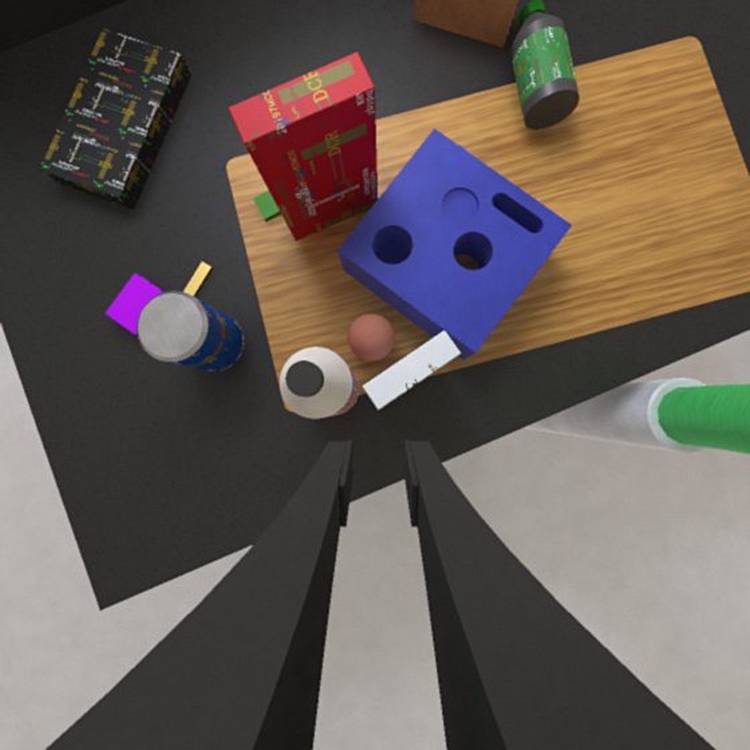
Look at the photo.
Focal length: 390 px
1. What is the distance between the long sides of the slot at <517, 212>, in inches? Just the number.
0.8
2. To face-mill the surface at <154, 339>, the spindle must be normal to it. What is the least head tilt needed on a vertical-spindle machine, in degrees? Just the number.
0
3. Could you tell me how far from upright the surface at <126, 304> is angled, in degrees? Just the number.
90
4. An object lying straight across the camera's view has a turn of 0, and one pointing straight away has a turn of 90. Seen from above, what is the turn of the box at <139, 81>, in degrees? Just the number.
70
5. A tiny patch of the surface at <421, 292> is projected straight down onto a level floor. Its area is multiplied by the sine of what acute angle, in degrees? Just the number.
90
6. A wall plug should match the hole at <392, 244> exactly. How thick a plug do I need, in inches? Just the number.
1.8
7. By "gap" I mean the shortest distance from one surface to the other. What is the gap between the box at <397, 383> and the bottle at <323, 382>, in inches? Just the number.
0.5
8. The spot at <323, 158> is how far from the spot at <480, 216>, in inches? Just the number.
7.2
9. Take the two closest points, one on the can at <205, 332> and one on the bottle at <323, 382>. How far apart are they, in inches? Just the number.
3.6
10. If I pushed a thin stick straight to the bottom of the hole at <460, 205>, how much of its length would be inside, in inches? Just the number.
0.2
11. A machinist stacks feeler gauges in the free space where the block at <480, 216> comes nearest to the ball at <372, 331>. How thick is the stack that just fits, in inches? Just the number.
0.9
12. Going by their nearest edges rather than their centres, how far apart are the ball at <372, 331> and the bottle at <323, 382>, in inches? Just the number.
0.6
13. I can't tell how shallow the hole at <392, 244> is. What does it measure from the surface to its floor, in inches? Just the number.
2.0
